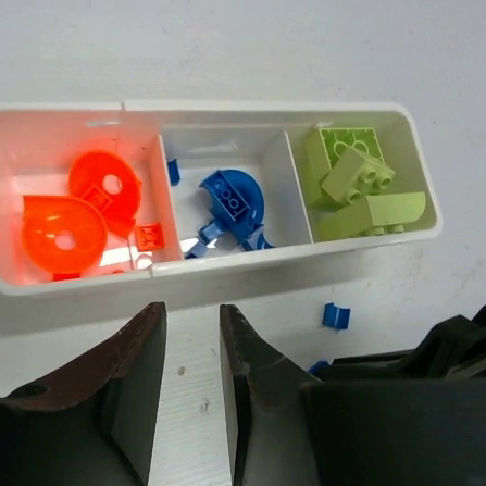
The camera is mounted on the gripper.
Euclidean distance, fingertips → the white platform at (x=471, y=65) (cm)? Number only. -> 44.2
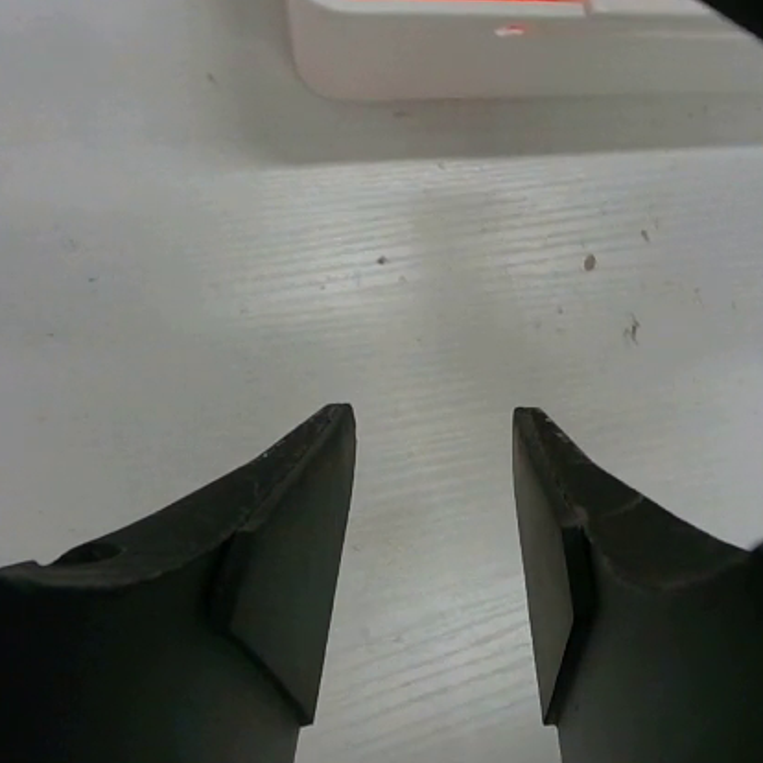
Euclidean distance, fingertips → the white platform at (x=131, y=231) (cm)? Number only. -> 11.3
